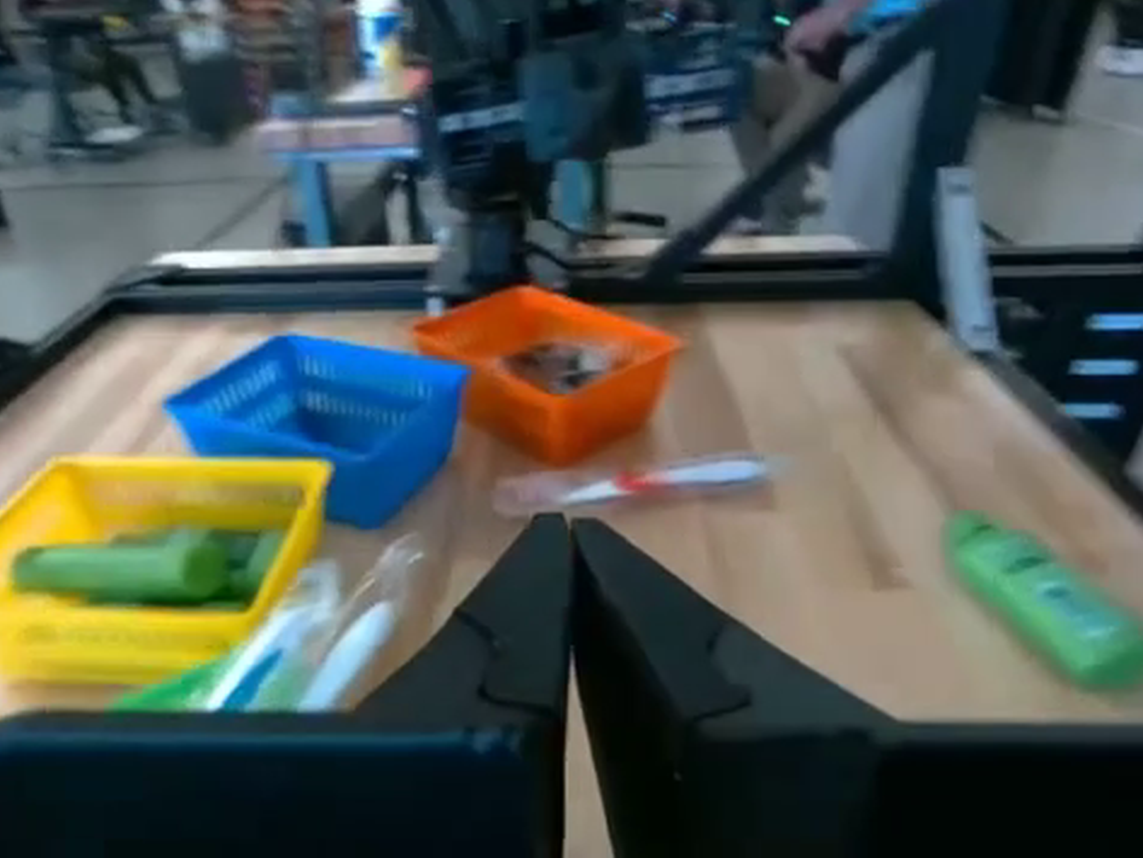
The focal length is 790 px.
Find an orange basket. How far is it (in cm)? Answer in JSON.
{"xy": [557, 426], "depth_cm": 44.5}
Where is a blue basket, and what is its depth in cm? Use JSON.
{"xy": [341, 402], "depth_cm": 51.2}
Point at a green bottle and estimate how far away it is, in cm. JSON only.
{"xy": [1100, 644], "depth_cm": 30.3}
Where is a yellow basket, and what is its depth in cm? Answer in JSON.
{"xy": [100, 496], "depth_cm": 40.0}
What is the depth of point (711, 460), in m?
0.462
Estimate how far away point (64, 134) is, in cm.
417.3
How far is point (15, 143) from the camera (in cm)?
410.7
